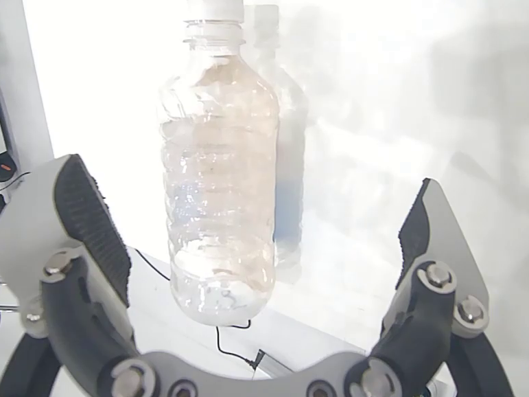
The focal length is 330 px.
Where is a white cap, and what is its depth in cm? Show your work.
Pixel: (208, 7)
Edge pixels: (187, 7), (243, 8)
Span in pixels = √((243 - 187)² + (8 - 7)²) = 56 px
Physical span ≈ 2.6 cm
Distance from the camera = focal length · physical span / span in pixels = 330 · 2.6 / 56 = 15.3 cm
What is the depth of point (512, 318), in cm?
16.4
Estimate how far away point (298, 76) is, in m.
0.181
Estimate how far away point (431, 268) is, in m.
0.086
